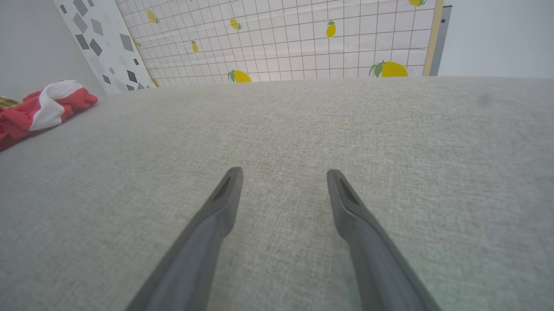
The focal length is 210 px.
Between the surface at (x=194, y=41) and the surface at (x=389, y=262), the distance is 41.3 in.
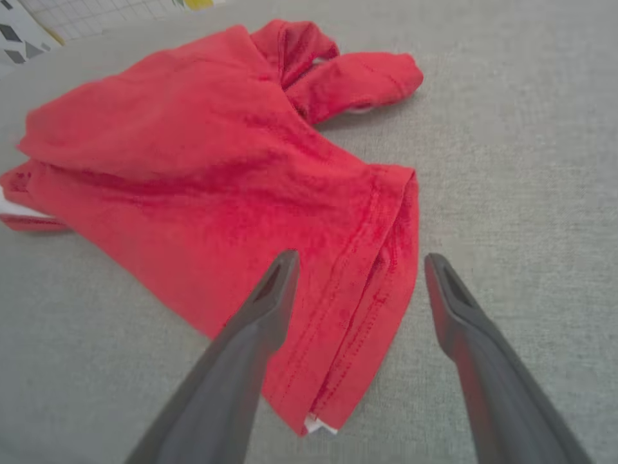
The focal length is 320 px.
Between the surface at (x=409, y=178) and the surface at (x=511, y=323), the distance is 3.3 in.
